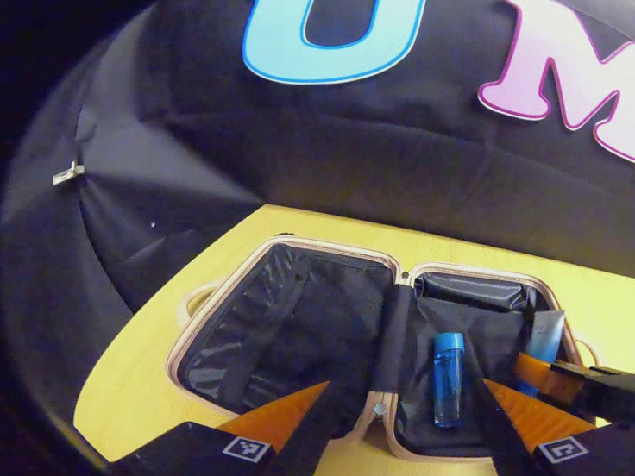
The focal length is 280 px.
- What distance separates the blue bottle located at (448, 377) from the camera? (in mm) No need to be exact. Number only.
= 250
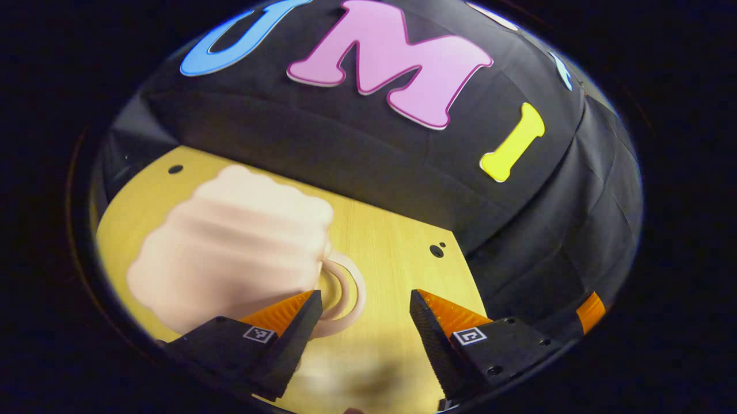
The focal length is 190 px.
- What distance separates pixel (409, 259) from the camera? (in mm) No need to be exact. Number only.
= 499
